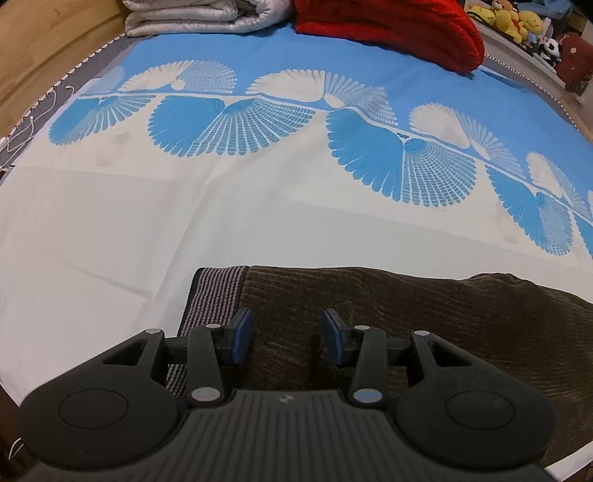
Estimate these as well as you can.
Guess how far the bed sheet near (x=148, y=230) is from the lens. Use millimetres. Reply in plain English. About 280 millimeters from the camera.
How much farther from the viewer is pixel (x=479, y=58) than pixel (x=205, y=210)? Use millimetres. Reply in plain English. Roughly 213 millimeters.
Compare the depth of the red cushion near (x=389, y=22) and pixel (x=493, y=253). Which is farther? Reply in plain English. I'd go with the red cushion near (x=389, y=22).
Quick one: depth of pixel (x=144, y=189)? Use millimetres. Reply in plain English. Its depth is about 307 millimeters.
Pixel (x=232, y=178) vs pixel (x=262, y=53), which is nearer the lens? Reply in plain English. Pixel (x=232, y=178) is the nearer one.
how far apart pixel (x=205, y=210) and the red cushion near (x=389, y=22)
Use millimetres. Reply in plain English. It's about 710 millimeters.
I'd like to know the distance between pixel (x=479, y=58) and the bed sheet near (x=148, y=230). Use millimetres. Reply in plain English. My estimate is 925 millimeters.
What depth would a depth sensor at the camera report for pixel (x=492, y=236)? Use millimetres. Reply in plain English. About 310 millimeters.
